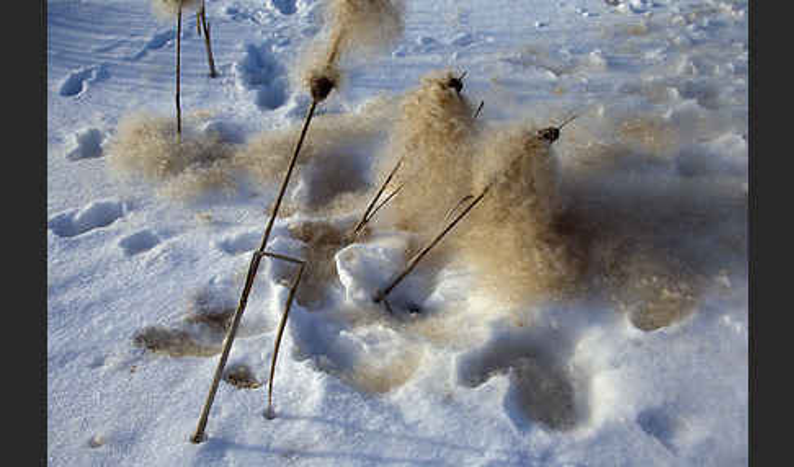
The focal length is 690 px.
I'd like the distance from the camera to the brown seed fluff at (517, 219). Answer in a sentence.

In camera coordinates, the brown seed fluff at (517, 219) has a depth of 772 millimeters.

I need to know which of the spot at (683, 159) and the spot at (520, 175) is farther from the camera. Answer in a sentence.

Comparing the spot at (520, 175) and the spot at (683, 159), the more distant object is the spot at (683, 159).

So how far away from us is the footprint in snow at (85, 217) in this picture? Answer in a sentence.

The footprint in snow at (85, 217) lies at roughly 987 millimeters from the camera.

